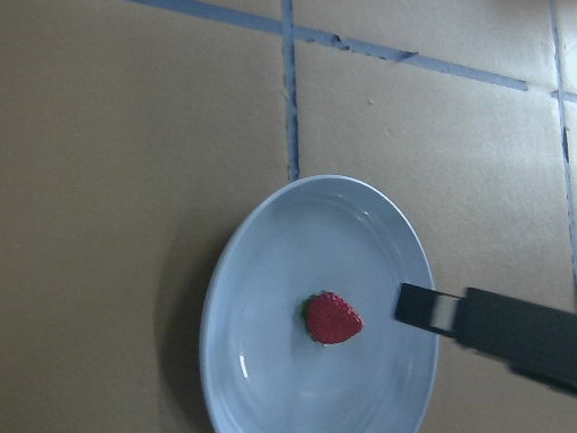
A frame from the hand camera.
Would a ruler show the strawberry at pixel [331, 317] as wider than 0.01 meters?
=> yes
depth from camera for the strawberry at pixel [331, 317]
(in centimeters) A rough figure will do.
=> The camera is 34 centimeters from the strawberry at pixel [331, 317].
